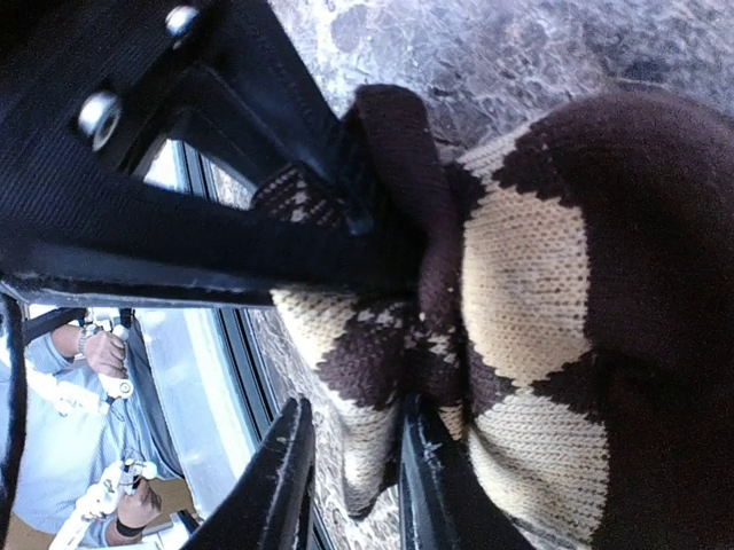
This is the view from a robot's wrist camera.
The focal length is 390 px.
Report the depth value at the point at (329, 127). (in inches) Answer in JSON.

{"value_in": 3}

is the point at (361, 282) further away than 3.9 inches from cam
Answer in JSON.

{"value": false}

Kindly provide the distance between the point at (287, 52) and the point at (361, 282). (in inches) Answer in JSON.

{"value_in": 2}

